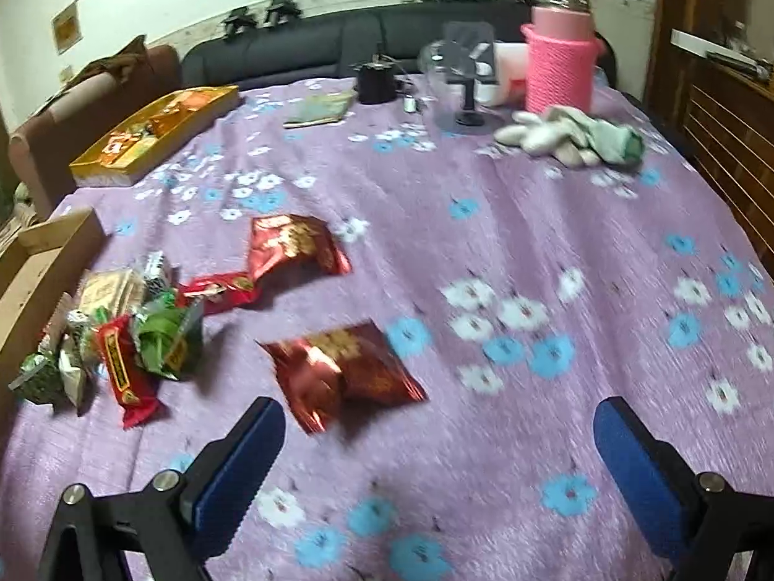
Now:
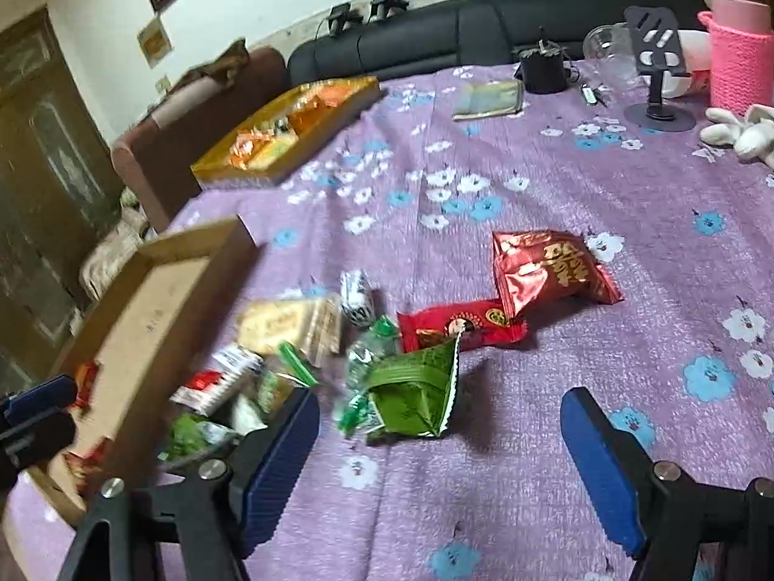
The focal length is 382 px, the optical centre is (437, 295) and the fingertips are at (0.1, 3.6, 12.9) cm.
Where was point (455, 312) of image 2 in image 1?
[214, 280]
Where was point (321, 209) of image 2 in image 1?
[154, 204]
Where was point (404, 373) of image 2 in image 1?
[153, 325]
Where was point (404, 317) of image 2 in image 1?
[182, 285]
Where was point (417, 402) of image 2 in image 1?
[157, 347]
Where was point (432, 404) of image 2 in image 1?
[164, 349]
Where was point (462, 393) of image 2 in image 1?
[209, 343]
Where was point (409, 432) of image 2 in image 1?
[159, 372]
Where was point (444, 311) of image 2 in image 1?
[207, 280]
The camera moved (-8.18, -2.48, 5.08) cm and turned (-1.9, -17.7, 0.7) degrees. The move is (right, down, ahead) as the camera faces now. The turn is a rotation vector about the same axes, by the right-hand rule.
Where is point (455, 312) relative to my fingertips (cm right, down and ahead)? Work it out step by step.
Match in image 1: (214, 280)
Lens distortion: too large to triangulate
Depth by eye ≈ 19.8 cm
Right of the camera = (x - centre x) · depth / focal length = (455 - 437) · 19.8 / 382 = 0.9 cm
Down from the camera = (y - centre y) · depth / focal length = (312 - 295) · 19.8 / 382 = 0.9 cm
Offset = (right, down, depth) - fingertips = (0.9, 0.9, 19.8) - (0.1, 3.6, 12.9) = (0.8, -2.7, 6.9) cm
Would closing now pinch that exact spot? no
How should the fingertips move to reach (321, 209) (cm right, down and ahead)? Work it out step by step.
Match in image 1: (154, 204)
Lens distortion: too large to triangulate
Depth by eye ≈ 33.2 cm
Right of the camera ≈ -10.6 cm
Down from the camera ≈ -7.8 cm
Offset = (right, down, depth) - fingertips = (-10.6, -7.8, 33.2) - (0.1, 3.6, 12.9) = (-10.7, -11.4, 20.3) cm
Would closing now pinch that exact spot? no
